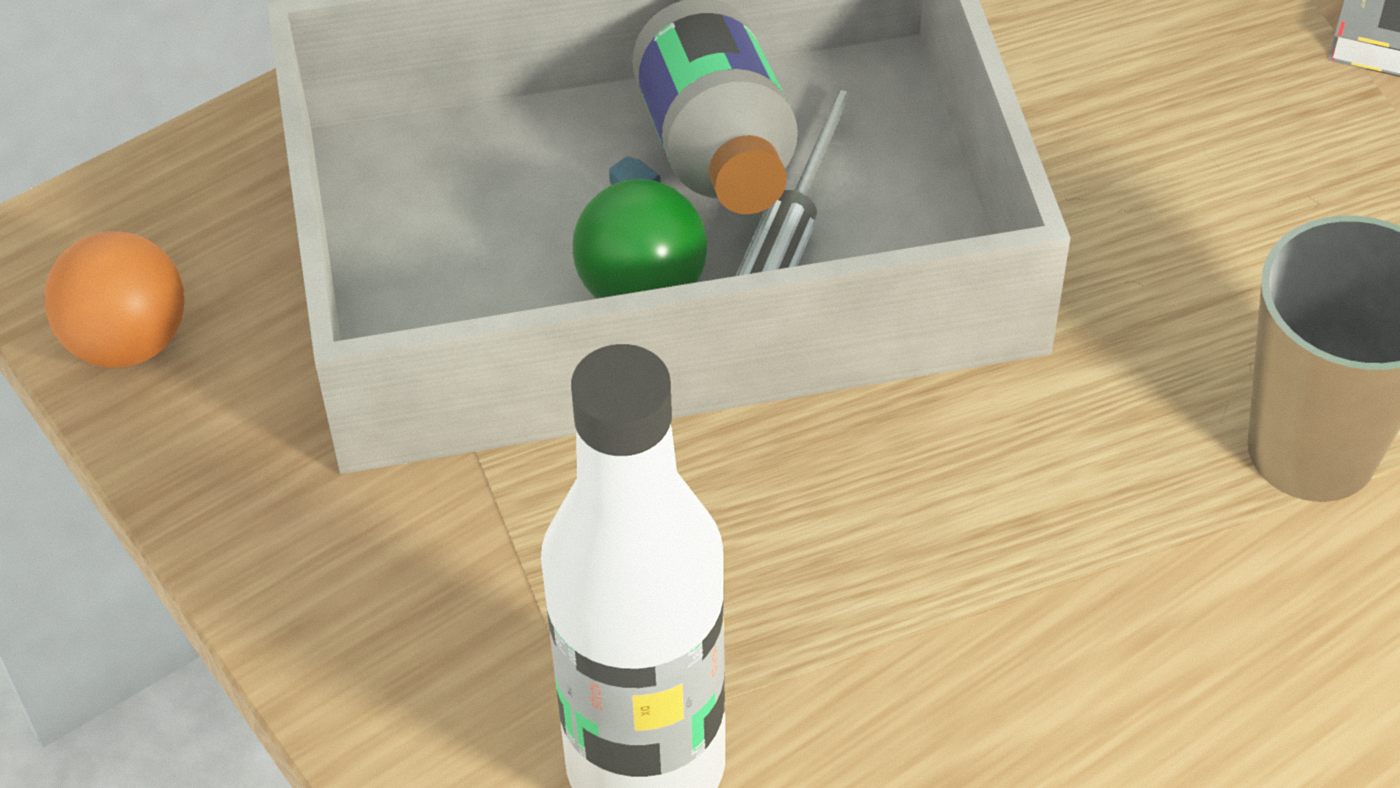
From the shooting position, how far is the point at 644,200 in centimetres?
101.1

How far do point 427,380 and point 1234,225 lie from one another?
1.196 feet

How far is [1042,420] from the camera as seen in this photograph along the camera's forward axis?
1.015 m

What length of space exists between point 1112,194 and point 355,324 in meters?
0.337

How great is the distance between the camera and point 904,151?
110.2cm

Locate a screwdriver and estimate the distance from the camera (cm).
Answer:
(791, 211), 105.2 cm

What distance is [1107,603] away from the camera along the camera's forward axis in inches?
37.87

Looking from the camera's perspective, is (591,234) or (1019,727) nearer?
(1019,727)

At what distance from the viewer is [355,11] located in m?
1.065

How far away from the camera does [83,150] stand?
5.082 ft

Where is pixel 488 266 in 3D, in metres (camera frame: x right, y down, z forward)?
(-0.091, -0.055, 1.065)

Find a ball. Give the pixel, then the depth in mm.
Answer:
[114, 299], 997 mm

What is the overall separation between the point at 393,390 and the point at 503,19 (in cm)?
20.5

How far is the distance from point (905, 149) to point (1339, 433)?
25.4 cm

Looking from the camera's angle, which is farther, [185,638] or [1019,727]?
[185,638]

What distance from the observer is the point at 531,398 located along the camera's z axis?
989 mm

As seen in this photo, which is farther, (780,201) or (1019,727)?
(780,201)

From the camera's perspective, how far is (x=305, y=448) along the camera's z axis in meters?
1.012

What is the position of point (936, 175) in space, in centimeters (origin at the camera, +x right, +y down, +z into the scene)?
(10.5, -9.7, 109.3)
